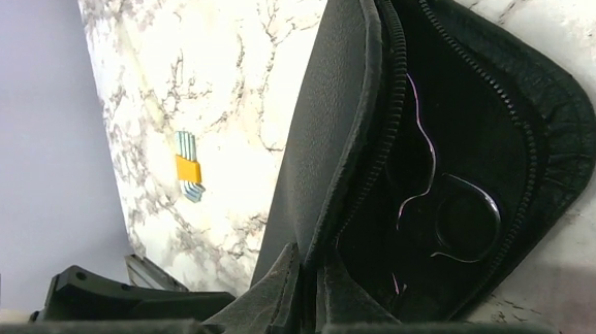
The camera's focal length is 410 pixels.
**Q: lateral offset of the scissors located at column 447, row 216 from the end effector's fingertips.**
Right 4.5 cm

